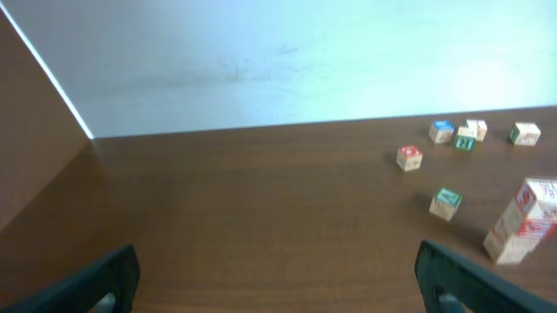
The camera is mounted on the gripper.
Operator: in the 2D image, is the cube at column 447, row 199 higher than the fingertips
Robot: Yes.
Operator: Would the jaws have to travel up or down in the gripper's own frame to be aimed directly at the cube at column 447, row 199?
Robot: Shift down.
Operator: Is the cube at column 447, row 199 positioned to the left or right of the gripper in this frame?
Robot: Right, I think.
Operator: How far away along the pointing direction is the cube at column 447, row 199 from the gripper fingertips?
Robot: 26.4 cm forward.
